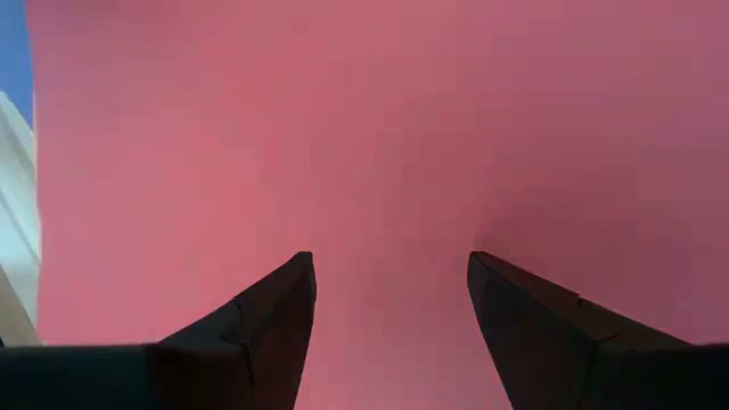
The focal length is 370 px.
[request] What margin of depth does the spot at 117,34 have over the spot at 277,206 in cm? Format: JSON
[reply] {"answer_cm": 3}
[request] the spot at 262,301 further from lens than the spot at 60,222
Format: JSON
[reply] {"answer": false}
[request] If I'm looking through this camera, how far away is the spot at 75,317 in cm? Format: JSON
[reply] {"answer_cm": 22}
